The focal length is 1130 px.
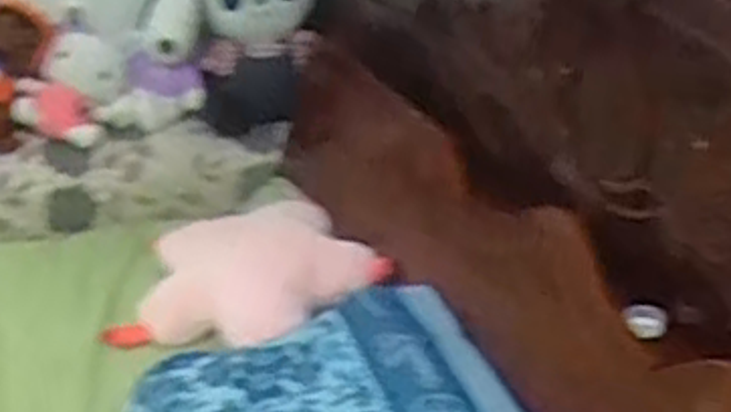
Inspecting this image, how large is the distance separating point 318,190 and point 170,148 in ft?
1.085

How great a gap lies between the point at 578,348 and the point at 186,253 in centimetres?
58.3

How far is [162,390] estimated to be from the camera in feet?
4.366

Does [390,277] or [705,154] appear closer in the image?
[705,154]

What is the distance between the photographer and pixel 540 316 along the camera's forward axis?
1.276 meters

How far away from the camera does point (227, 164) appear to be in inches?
71.07

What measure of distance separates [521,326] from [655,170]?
275 millimetres

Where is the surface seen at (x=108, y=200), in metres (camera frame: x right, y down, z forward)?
(-0.396, -0.008, 1.731)

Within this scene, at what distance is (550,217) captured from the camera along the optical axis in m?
1.231

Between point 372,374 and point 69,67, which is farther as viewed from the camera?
point 69,67

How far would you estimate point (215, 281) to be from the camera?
1.499 meters

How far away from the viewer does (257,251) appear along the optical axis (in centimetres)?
151.3

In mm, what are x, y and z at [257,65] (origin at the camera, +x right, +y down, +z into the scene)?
(-176, -228, 1826)

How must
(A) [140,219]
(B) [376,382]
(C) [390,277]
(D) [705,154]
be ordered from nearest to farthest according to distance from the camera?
(D) [705,154]
(B) [376,382]
(C) [390,277]
(A) [140,219]

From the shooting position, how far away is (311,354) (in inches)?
52.59

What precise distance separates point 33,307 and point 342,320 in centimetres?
41.7

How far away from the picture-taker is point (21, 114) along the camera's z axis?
1732 mm

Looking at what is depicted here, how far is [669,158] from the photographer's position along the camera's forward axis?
1115 millimetres

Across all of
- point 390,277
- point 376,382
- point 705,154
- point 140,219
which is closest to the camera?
point 705,154

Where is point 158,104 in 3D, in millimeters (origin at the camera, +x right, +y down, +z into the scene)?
(-334, -164, 1810)

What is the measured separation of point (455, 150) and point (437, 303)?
0.616 feet

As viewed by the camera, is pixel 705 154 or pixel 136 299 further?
pixel 136 299

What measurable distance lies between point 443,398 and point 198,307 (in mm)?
384
